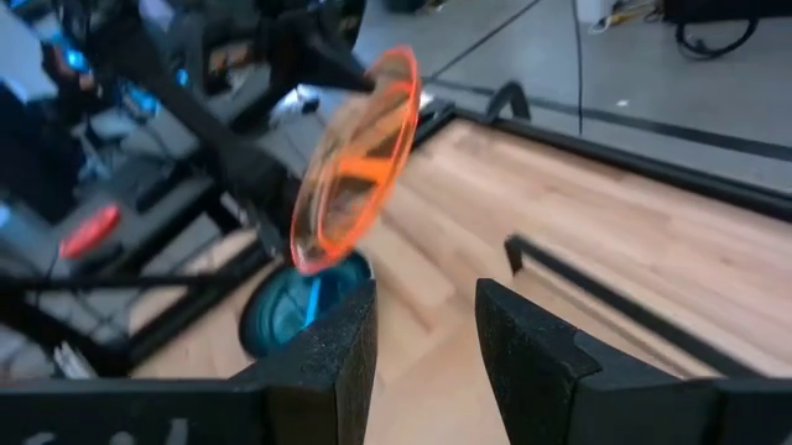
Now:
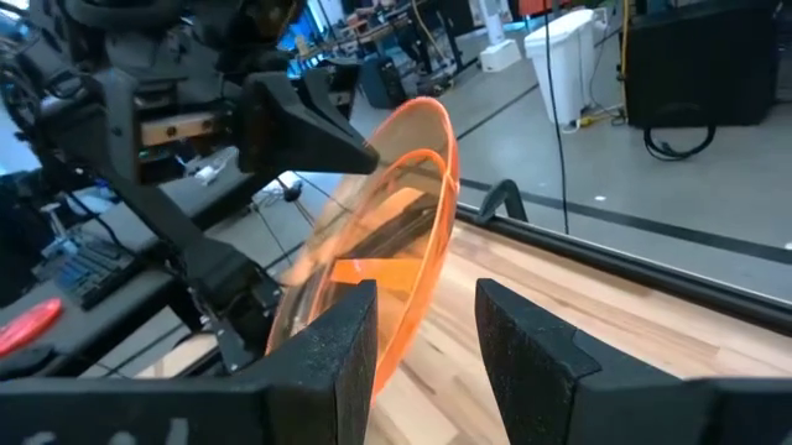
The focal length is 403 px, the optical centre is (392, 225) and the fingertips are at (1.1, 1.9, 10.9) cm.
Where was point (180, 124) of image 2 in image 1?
[230, 49]
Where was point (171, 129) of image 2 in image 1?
[225, 54]
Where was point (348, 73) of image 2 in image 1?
[355, 3]
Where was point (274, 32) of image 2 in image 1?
out of view
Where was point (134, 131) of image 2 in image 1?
[203, 59]
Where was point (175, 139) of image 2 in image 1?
[227, 61]
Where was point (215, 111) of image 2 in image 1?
[255, 39]
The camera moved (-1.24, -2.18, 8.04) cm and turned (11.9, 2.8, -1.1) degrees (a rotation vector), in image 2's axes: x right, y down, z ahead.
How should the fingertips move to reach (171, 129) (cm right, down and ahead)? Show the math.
Match in image 1: (225, 54)
Lens distortion: small
Corrected for the turn = (225, 54) rotated by (-11.9, -2.8, 1.1) degrees = (215, 140)
Parallax in x = 215 - 171 = 44 px
Pixels from centre = 215 - 392 = -177 px
Depth = (focal length * move right - pixels from centre * move ahead) / parallax = (403 * (-1.24) - (-177) * 8.04) / 44 = (-499.72 - (-1423.08)) / 44 = 923.36 / 44 = 21.0 cm
Right of the camera ~ -11.7 cm
Down from the camera ~ -5.1 cm
Offset = (right, down, depth) - fingertips = (-11.7, -5.1, 21.0) - (1.1, 1.9, 10.9) = (-12.8, -7.0, 10.1) cm
Between the fingers? no
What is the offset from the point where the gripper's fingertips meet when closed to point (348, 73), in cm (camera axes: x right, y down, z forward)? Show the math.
Match in image 1: (355, 3)
Lens distortion: too large to triangulate
Depth by eye ~ 30.9 cm
Right of the camera = (x - centre x) * depth / focal length = (348 - 392) * 30.9 / 403 = -3.4 cm
Down from the camera = (y - centre y) * depth / focal length = (73 - 225) * 30.9 / 403 = -11.7 cm
Offset = (right, down, depth) - fingertips = (-3.4, -11.7, 30.9) - (1.1, 1.9, 10.9) = (-4.5, -13.6, 20.0) cm
Between the fingers? no
